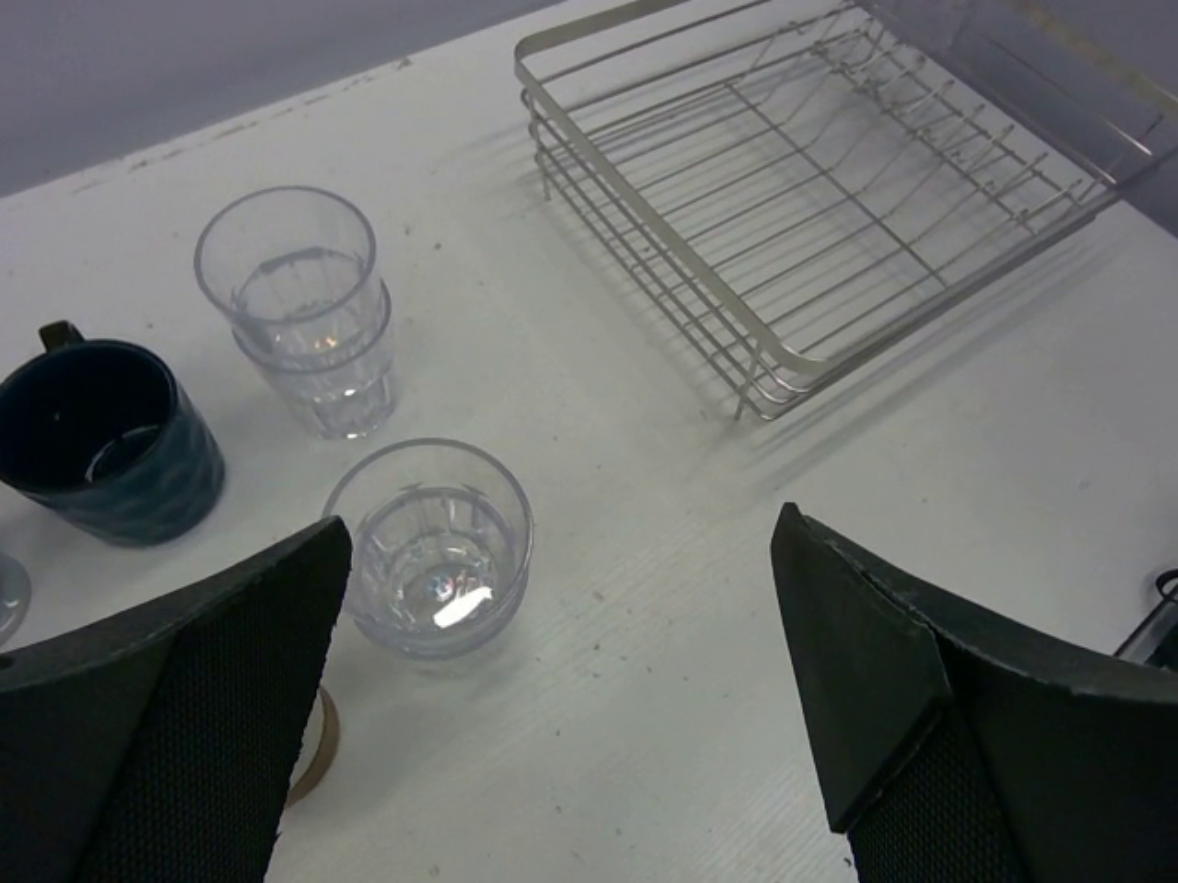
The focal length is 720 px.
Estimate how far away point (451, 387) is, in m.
0.47
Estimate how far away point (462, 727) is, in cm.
37.6
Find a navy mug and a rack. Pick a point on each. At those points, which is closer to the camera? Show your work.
Navy mug: pixel (107, 446), depth ≈ 41.7 cm
Rack: pixel (792, 179), depth ≈ 59.4 cm
Compare the depths: 41.7 < 59.4
Answer: navy mug
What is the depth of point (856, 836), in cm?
10.8
